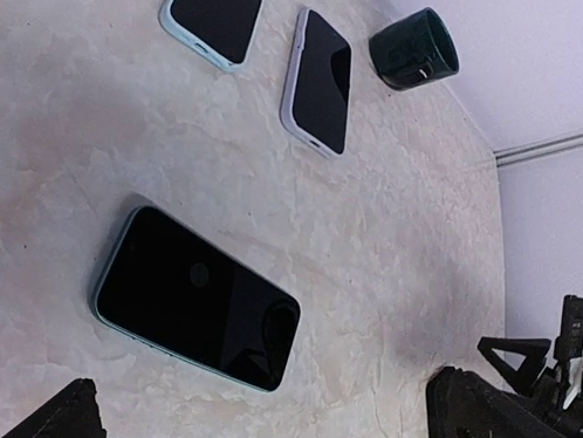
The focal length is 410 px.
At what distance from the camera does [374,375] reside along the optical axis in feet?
1.216

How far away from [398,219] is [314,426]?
24.2cm

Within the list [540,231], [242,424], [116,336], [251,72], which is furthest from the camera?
[540,231]

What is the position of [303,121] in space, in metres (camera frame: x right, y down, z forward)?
(0.010, -0.080, 0.334)

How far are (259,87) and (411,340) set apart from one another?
0.309m

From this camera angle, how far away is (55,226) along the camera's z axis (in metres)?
0.188

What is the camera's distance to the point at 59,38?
199 mm

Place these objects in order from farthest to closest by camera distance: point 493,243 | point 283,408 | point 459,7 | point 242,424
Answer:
point 493,243
point 459,7
point 283,408
point 242,424

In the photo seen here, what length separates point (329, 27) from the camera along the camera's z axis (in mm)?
393

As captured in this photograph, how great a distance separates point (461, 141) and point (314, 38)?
1.384 ft

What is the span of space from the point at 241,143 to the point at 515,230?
2.573ft

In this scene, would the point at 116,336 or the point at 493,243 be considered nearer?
the point at 116,336

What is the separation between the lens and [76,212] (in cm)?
19.8

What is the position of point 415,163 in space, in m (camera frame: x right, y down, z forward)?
(0.158, -0.070, 0.511)

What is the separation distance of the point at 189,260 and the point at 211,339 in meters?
0.049

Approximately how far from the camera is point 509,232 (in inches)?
33.83

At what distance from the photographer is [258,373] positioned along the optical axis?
0.261 metres

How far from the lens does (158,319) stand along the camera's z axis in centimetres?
21.5

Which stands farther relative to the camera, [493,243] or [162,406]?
[493,243]

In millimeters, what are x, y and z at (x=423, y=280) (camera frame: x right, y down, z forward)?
(157, 74, 473)

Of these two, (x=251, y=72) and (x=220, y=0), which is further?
(x=251, y=72)

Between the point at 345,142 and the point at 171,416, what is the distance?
0.288 m

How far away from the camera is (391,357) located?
399 mm
